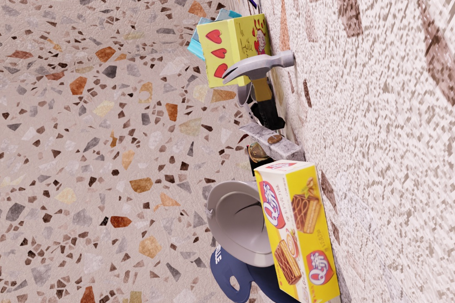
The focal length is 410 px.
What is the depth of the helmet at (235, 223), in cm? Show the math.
Opposite edges: (230, 180), (249, 265)
Physical size across the line of sight ≈ 18.2 cm
Size in pixels = √((249 - 230)² + (265 - 180)²) = 87 px
Depth = focal length × physical size / size in pixels = 410 × 18.2 / 87 = 85.8 cm
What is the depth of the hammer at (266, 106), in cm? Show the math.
Opposite edges: (266, 54), (267, 128)
Physical size across the line of sight ≈ 14.1 cm
Size in pixels = √((267 - 266)² + (128 - 54)²) = 74 px
Depth = focal length × physical size / size in pixels = 410 × 14.1 / 74 = 78.1 cm
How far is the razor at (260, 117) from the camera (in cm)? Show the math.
Opposite edges: (251, 106), (276, 129)
Physical size across the line of sight ≈ 10.1 cm
Size in pixels = √((276 - 251)² + (129 - 106)²) = 34 px
Depth = focal length × physical size / size in pixels = 410 × 10.1 / 34 = 121.8 cm
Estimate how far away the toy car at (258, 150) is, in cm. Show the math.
Opposite edges: (247, 153), (282, 138)
Physical size across the line of sight ≈ 8.8 cm
Size in pixels = √((282 - 247)² + (153 - 138)²) = 38 px
Depth = focal length × physical size / size in pixels = 410 × 8.8 / 38 = 94.9 cm
